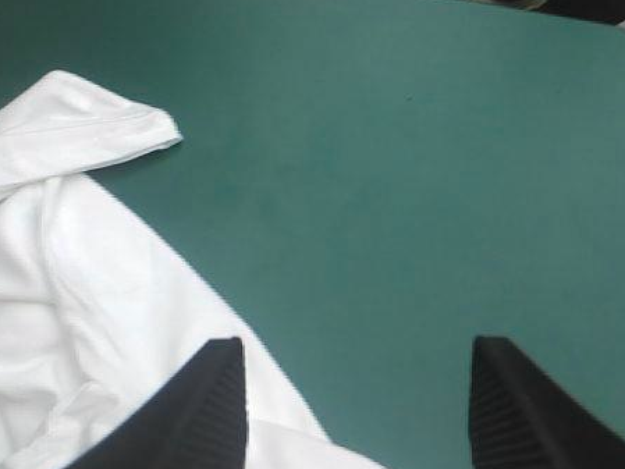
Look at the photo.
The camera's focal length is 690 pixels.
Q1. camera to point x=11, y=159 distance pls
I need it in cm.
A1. ~47.9 cm

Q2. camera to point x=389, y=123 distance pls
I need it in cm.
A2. ~58.4 cm

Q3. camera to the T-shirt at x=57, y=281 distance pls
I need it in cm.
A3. ~48.3 cm

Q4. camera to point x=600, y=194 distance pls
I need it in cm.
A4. ~56.5 cm

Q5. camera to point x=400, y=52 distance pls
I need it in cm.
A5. ~62.7 cm

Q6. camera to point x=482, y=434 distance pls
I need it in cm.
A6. ~11.3 cm

